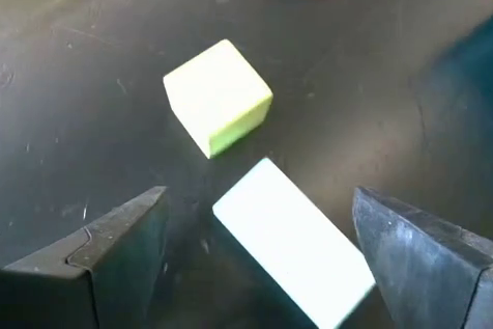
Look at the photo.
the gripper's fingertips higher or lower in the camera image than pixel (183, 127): lower
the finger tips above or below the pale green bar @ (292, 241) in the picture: above
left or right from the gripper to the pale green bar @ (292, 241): right
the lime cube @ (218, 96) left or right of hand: left
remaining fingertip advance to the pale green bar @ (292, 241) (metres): 0.008
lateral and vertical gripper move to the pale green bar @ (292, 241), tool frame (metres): right 0.011; down 0.020
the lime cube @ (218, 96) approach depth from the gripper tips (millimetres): 23
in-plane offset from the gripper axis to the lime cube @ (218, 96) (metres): left 0.016; up 0.031
